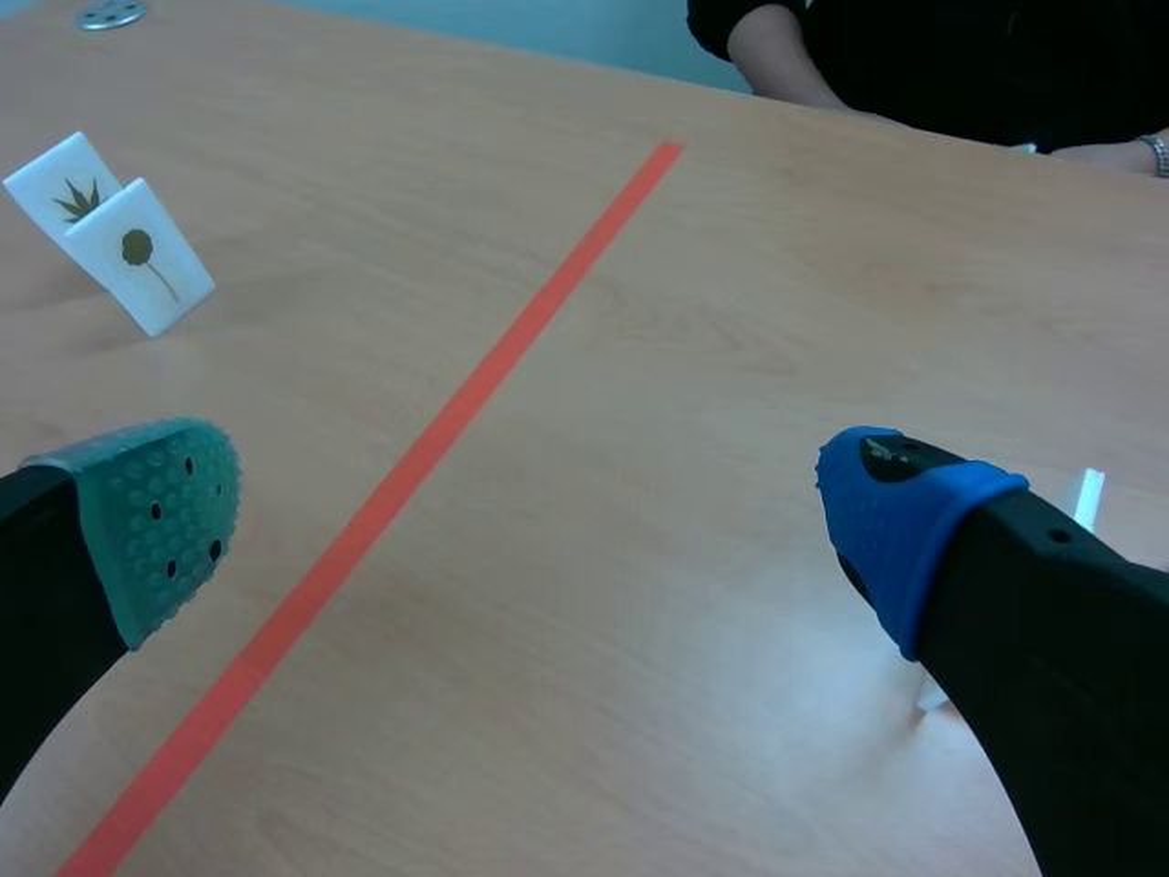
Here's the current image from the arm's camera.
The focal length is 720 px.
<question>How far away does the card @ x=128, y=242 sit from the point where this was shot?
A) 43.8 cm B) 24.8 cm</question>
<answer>A)</answer>
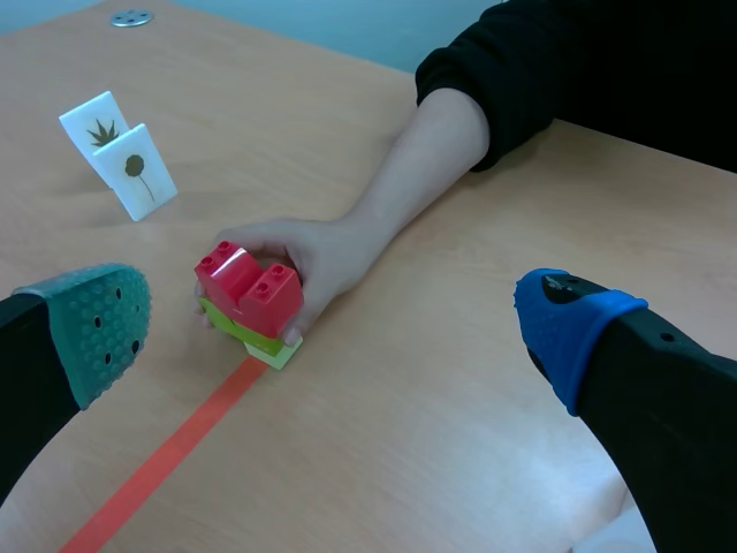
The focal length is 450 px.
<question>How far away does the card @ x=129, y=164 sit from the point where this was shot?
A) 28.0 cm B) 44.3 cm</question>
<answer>B)</answer>
